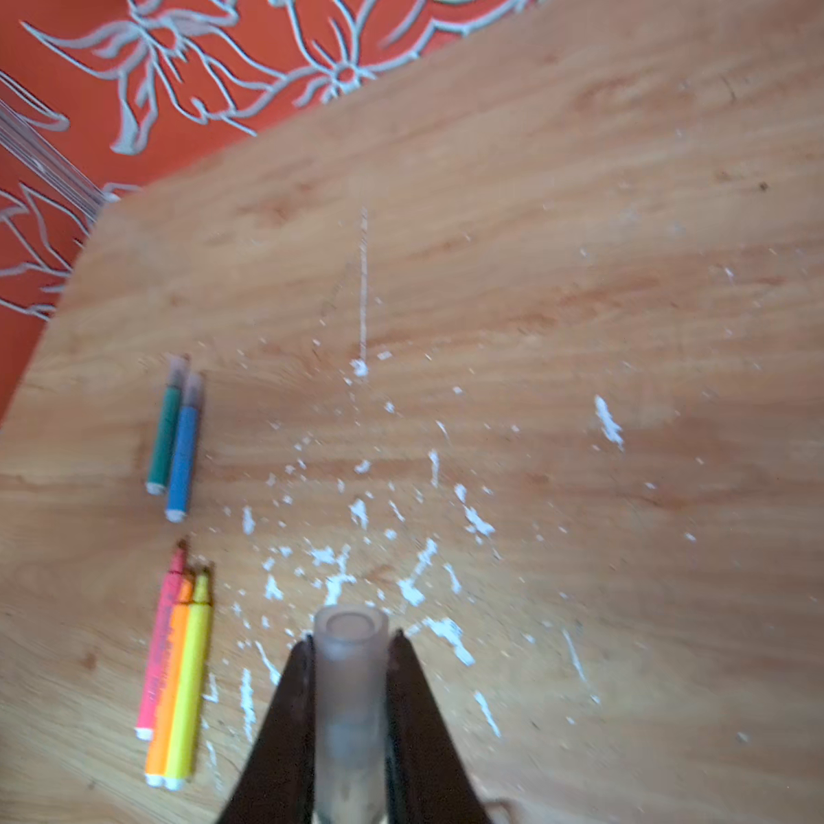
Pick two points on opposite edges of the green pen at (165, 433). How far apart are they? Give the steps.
Real size: about 13.6 cm
Edges: (154, 494), (181, 357)
Apparent size = sqrt((181 - 154)^2 + (494 - 357)^2) = 140 px
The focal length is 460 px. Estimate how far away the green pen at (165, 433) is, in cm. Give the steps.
Distance = focal length * real size / apparent size = 460 * 13.6 / 140 = 44.7 cm
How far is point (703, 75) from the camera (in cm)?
32.1
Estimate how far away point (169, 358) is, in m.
0.497
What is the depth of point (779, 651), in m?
0.190
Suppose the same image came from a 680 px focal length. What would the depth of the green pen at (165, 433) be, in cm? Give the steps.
Distance = focal length * real size / apparent size = 680 * 13.6 / 140 = 66.1 cm
